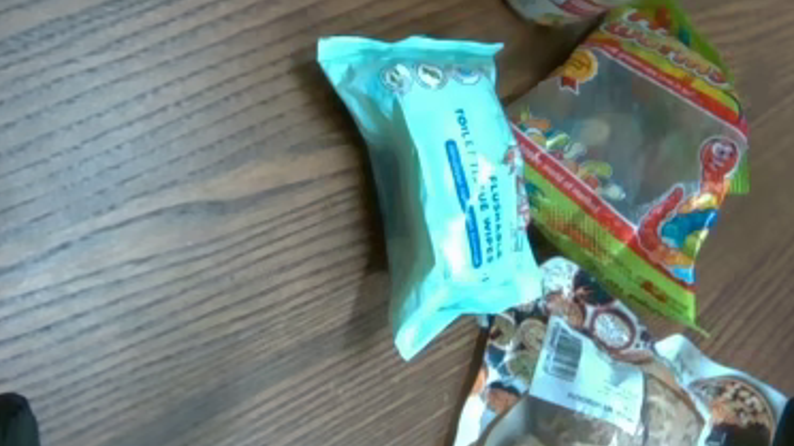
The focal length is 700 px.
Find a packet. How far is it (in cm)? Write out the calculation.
Location: (415, 84)
Opposite edges: (405, 41), (479, 313)
Apparent size = √((479 − 405)² + (313 − 41)²) = 282 px
True size ≈ 11.2 cm
Depth = focal length × true size / apparent size = 700 × 11.2 / 282 = 27.8 cm
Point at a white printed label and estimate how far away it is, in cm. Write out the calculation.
Location: (585, 380)
Opposite edges: (540, 355), (642, 392)
Apparent size = √((642 − 540)² + (392 − 355)²) = 109 px
True size ≈ 4.7 cm
Depth = focal length × true size / apparent size = 700 × 4.7 / 109 = 30.2 cm
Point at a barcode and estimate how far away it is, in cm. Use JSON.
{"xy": [566, 344], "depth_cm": 31.1}
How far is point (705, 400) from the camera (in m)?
0.33
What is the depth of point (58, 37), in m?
0.24
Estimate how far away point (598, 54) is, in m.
0.34
